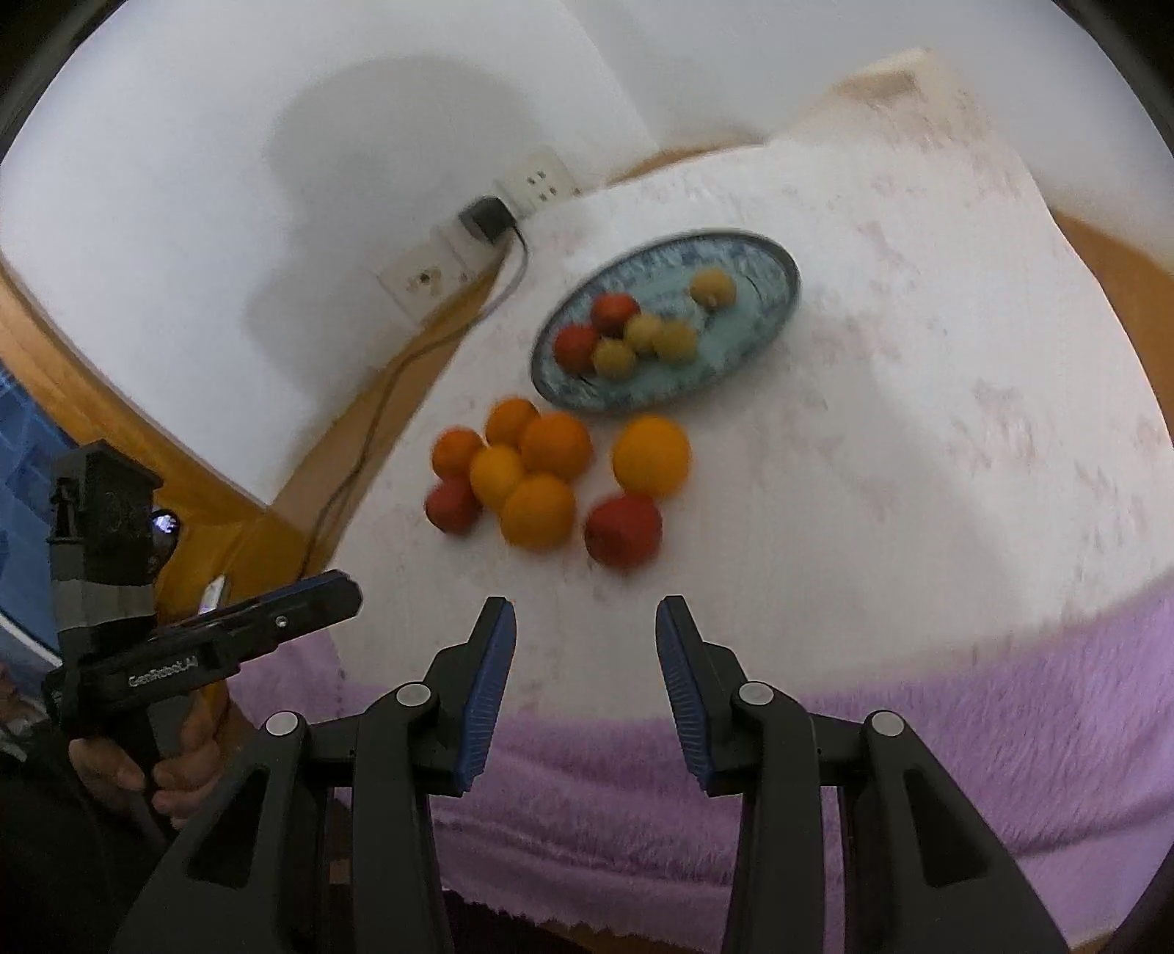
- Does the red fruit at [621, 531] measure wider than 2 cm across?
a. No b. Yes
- b
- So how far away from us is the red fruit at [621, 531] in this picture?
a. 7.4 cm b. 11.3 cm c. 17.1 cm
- c
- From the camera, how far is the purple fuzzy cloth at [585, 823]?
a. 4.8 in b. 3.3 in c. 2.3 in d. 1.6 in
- a
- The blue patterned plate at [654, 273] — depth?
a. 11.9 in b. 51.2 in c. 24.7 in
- a
